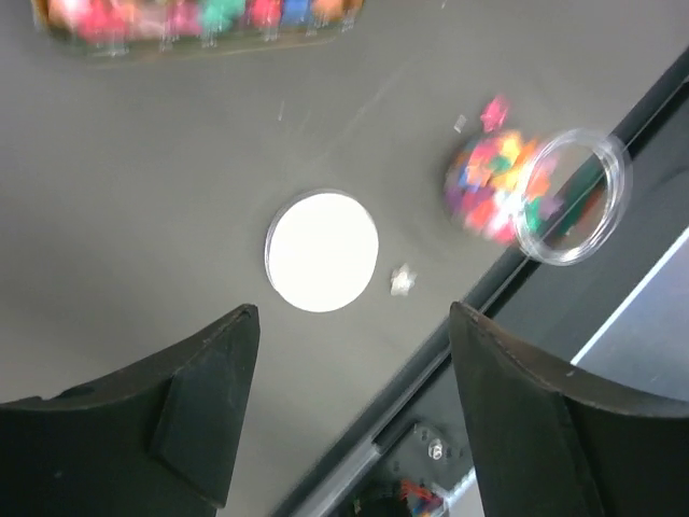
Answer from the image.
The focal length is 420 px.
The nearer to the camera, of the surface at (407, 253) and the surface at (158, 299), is the surface at (158, 299).
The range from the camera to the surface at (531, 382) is 8.0 centimeters.
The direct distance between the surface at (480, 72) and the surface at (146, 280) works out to 29.5 centimeters.
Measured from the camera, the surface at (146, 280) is 29.3 centimeters away.
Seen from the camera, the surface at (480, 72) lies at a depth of 32.7 centimeters.
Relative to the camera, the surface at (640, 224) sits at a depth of 42.0 centimeters.
